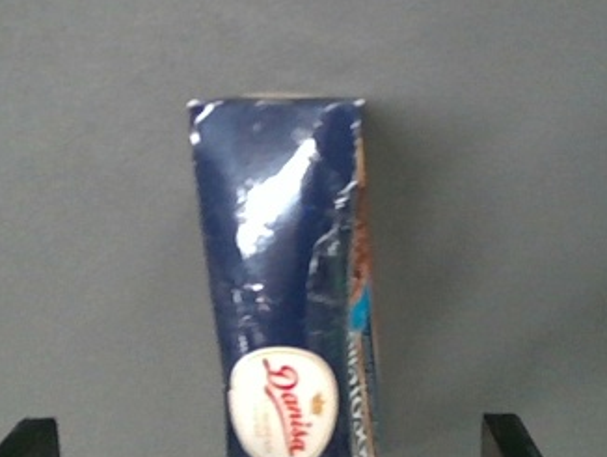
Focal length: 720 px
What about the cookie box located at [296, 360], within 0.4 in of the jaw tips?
no
